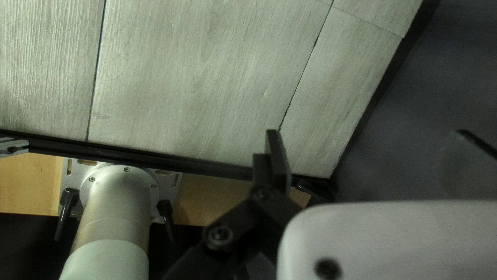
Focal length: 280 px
physical length of the wooden board near (354,50) = 295 mm
